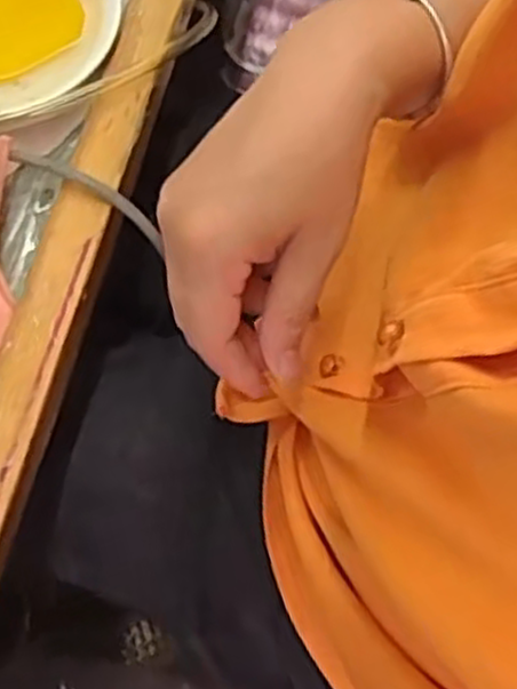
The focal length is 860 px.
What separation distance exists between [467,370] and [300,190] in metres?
0.085

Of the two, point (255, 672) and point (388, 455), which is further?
point (255, 672)

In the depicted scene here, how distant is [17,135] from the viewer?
16.22 inches

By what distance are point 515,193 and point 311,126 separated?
0.077 m

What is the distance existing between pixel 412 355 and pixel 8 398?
0.611ft

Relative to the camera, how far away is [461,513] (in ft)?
0.978

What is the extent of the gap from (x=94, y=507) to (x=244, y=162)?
0.227m

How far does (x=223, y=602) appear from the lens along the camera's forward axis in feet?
1.493

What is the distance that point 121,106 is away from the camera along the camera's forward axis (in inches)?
16.76

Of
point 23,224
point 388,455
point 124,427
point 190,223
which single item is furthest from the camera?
point 124,427

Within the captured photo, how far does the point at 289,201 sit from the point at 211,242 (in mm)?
32

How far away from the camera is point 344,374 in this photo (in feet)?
1.251

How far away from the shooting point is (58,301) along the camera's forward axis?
15.53 inches

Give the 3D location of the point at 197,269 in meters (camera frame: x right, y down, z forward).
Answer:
(-0.022, -0.027, 0.308)

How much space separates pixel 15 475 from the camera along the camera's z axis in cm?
37.4

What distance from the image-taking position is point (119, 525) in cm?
45.5

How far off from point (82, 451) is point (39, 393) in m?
0.085

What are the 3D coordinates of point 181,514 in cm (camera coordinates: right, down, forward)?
(-4.0, 8.7, 45.4)

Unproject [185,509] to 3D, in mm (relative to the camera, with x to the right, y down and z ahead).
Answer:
(-38, 85, 454)

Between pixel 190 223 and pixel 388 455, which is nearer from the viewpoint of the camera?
pixel 190 223

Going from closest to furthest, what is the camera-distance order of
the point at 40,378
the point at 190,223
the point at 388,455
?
the point at 190,223, the point at 388,455, the point at 40,378

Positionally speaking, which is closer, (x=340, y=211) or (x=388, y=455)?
(x=340, y=211)

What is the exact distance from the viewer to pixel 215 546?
0.453 metres
